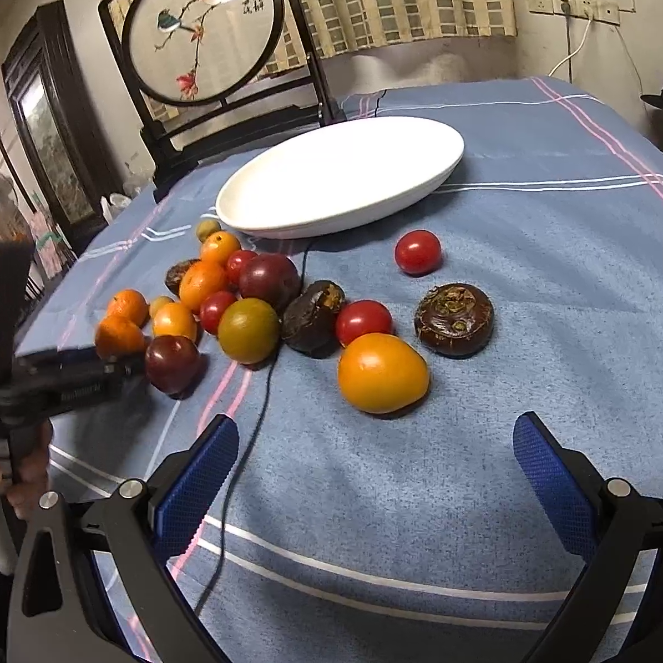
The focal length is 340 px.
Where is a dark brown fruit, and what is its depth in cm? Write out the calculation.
Position in the image: (454, 316)
Endpoints: (414, 320), (493, 320)
Size in the image = 493 - 414 = 79 px
Actual size: about 4.1 cm
Distance = focal length * actual size / size in the image = 340 * 4.1 / 79 = 17.6 cm
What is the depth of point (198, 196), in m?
0.44
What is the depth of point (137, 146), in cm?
117.2
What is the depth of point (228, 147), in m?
0.51
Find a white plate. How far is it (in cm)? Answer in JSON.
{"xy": [343, 176], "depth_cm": 34.1}
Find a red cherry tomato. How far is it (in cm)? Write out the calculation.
Position in the image: (362, 316)
Endpoints: (335, 328), (389, 312)
Size in the image = sqrt((389 - 335)^2 + (328 - 312)^2) = 56 px
Actual size: about 2.9 cm
Distance = focal length * actual size / size in the image = 340 * 2.9 / 56 = 17.6 cm
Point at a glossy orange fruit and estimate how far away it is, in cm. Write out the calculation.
Position in the image: (383, 374)
Endpoints: (337, 373), (429, 373)
Size in the image = 429 - 337 = 92 px
Actual size: about 4.1 cm
Distance = focal length * actual size / size in the image = 340 * 4.1 / 92 = 15.2 cm
